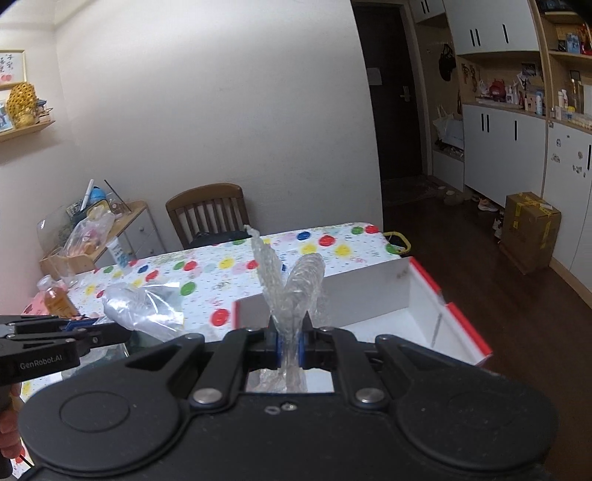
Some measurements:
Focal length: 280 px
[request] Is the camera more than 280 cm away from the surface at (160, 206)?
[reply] no
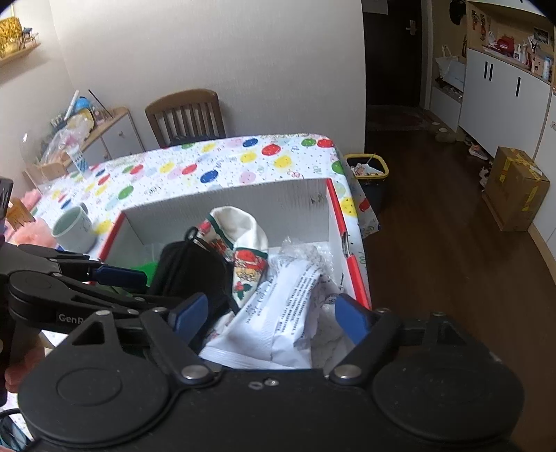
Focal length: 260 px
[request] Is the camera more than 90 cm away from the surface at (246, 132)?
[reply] yes
